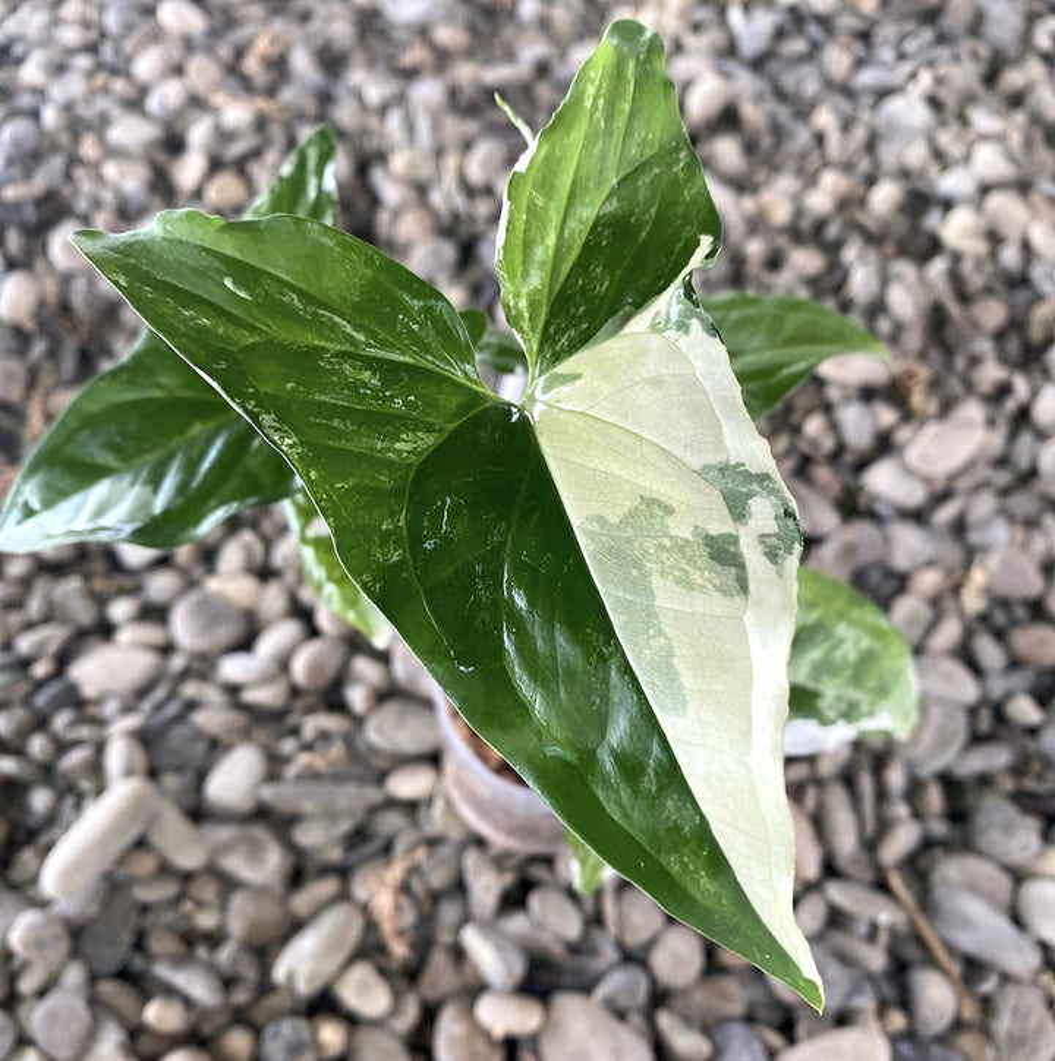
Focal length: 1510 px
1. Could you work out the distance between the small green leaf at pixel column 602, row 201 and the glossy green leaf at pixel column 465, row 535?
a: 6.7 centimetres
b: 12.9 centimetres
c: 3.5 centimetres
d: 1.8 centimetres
a
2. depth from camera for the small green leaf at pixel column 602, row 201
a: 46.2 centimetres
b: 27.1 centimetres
b
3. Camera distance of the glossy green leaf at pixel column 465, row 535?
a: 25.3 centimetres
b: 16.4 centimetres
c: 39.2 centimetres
a
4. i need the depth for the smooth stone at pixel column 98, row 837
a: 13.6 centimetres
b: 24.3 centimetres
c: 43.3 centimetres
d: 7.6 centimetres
c
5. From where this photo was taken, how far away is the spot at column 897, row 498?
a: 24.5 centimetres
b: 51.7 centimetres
b
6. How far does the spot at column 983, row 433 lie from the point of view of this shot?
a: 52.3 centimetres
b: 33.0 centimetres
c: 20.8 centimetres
a
